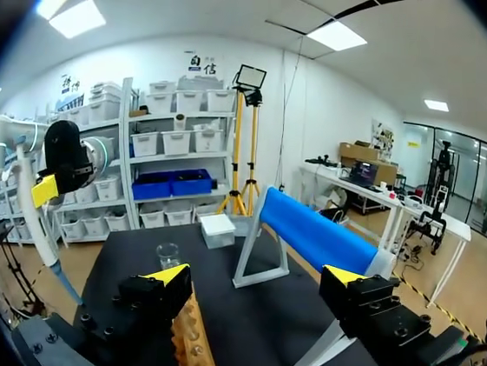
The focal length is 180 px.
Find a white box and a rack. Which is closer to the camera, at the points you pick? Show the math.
White box: pixel (217, 229), depth ≈ 60.9 cm
Rack: pixel (197, 350), depth ≈ 20.1 cm
Depths: 20.1 < 60.9
Closer: rack
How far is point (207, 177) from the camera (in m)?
1.990
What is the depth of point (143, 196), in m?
1.582
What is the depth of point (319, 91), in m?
2.545
